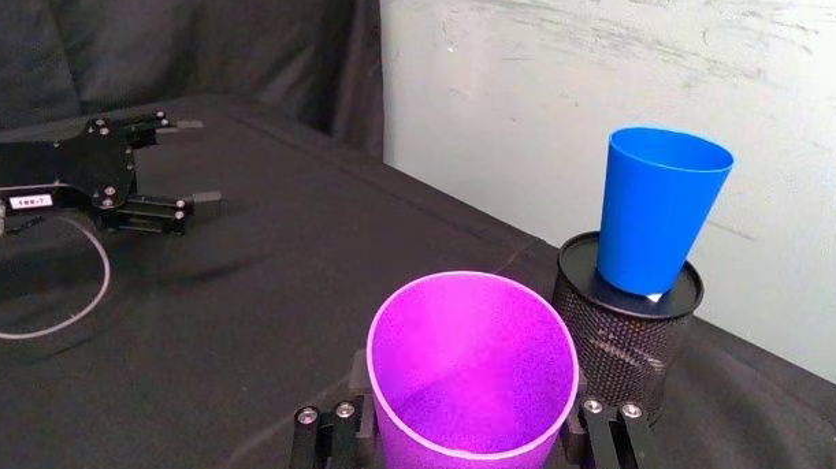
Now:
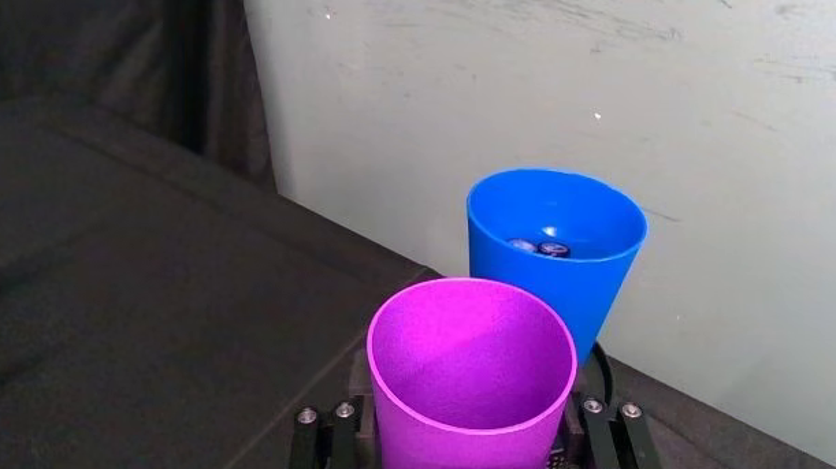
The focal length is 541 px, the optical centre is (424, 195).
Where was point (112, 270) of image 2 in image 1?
[293, 213]
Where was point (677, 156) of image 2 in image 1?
[757, 180]
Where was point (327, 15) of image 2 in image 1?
[450, 48]
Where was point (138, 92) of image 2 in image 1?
[288, 99]
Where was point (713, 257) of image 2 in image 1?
[787, 275]
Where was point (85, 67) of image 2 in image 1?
[254, 74]
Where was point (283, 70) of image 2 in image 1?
[403, 94]
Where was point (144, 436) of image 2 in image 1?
[333, 316]
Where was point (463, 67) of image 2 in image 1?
[567, 97]
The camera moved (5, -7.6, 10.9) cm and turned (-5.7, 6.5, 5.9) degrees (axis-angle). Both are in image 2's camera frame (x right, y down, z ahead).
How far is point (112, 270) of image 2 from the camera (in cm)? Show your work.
Match in image 1: (293, 213)
Lens distortion: small
Without the rotation = (293, 213) rotated by (5.7, -6.5, -5.9) degrees = (226, 176)
Parallax in x = 226 - 112 = 114 px
Pixels from centre = 226 - 424 = -198 px
Depth = (focal length * move right - pixels from centre * move ahead) / parallax = (541 * 5 - (-198) * 10.9) / 114 = (2705 - (-2158.2)) / 114 = 4863.2 / 114 = 42.7 cm
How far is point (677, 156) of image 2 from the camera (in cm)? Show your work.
Match in image 1: (757, 180)
Lens distortion: small
Without the rotation = (757, 180) rotated by (5.7, -6.5, -5.9) degrees = (675, 99)
Parallax in y = 99 - 156 = -57 px
Pixels from centre = 99 - 195 = -96 px
Depth = (focal length * move down - pixels from centre * move ahead) / parallax = (541 * (-7.6) - (-96) * 10.9) / (-57) = (-4111.6 - (-1046.4)) / (-57) = -3065.2 / (-57) = 53.8 cm
